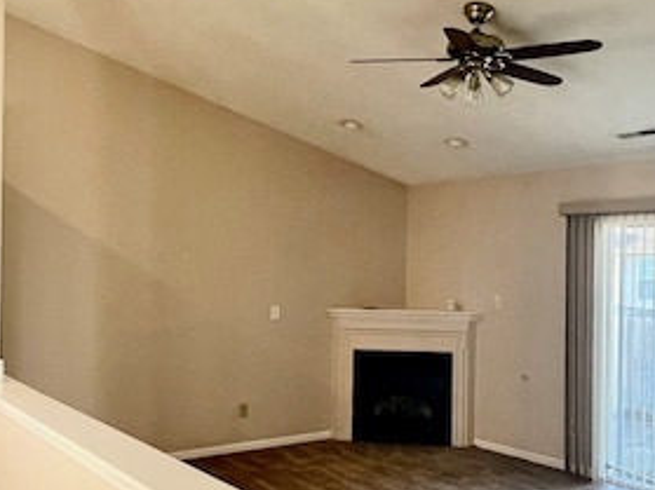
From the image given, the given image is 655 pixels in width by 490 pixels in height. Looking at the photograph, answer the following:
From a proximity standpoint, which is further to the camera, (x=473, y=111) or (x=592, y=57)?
(x=473, y=111)

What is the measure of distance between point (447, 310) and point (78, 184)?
3383mm

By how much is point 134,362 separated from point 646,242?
392 centimetres

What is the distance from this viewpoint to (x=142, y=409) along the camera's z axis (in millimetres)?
5503

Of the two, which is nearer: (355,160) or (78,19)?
(78,19)

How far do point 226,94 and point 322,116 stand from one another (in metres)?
0.79

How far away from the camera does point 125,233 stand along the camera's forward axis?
5.46m

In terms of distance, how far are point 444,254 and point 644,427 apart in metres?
2.32

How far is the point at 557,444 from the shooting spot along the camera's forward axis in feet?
18.5

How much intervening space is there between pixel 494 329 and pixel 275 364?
1.92m

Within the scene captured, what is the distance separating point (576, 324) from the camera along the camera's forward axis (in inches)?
214

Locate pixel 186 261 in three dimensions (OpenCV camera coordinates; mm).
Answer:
(-1153, 139, 5768)

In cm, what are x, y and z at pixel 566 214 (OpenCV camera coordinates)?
(185, -23, 557)

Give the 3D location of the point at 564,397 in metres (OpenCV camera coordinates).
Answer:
(1.85, 1.20, 5.58)

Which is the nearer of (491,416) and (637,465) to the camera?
(637,465)

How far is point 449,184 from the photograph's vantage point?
6680mm

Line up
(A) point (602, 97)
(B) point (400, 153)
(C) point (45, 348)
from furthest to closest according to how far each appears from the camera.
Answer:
(B) point (400, 153), (C) point (45, 348), (A) point (602, 97)

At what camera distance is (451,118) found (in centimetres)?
515

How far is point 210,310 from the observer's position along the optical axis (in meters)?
5.89

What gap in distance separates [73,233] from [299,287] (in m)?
2.06

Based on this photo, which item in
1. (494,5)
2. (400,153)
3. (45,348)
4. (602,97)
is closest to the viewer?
(494,5)

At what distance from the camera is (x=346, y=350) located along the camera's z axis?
644 cm

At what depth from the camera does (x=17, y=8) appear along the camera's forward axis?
4.88 metres
